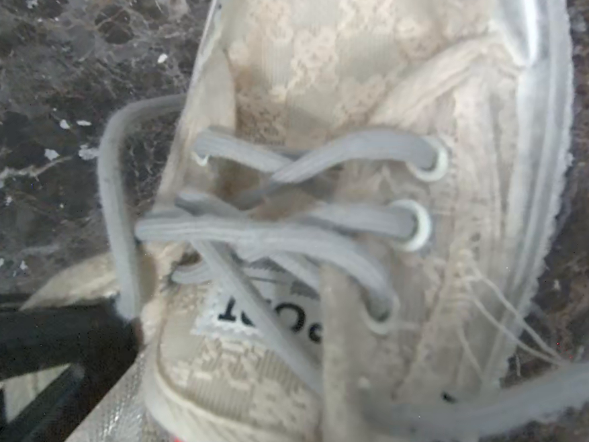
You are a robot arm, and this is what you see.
pixel (273, 387) distance from viewpoint = 3.2 inches
depth of the tongue at pixel (244, 382) = 3.3 inches
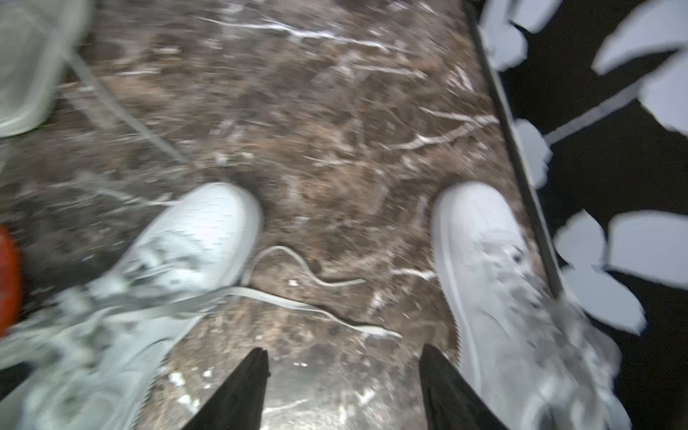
pixel (294, 209) distance from viewpoint = 11.4 inches
depth of pixel (455, 207) = 10.6 inches
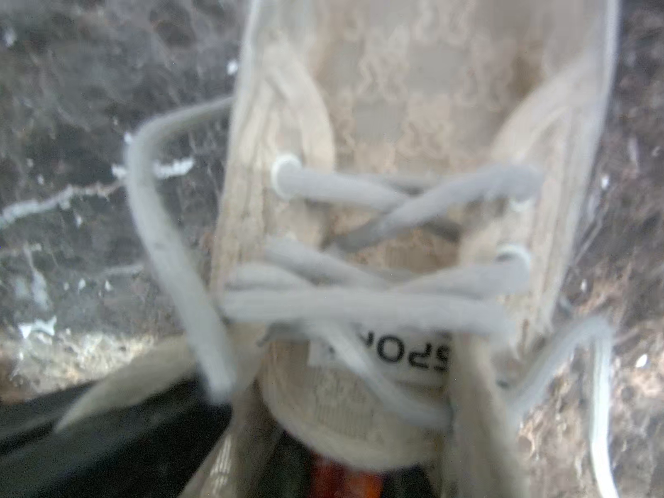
pixel (269, 205) distance from viewpoint = 2.6 inches
depth of pixel (50, 60) = 4.6 inches
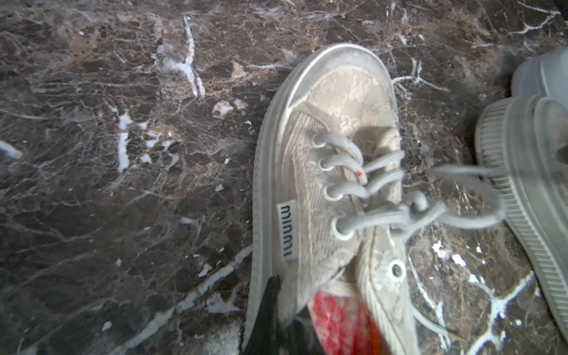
pixel (235, 209) distance from viewpoint = 5.6 inches
depth of the red insole at pixel (340, 325) = 3.3 inches
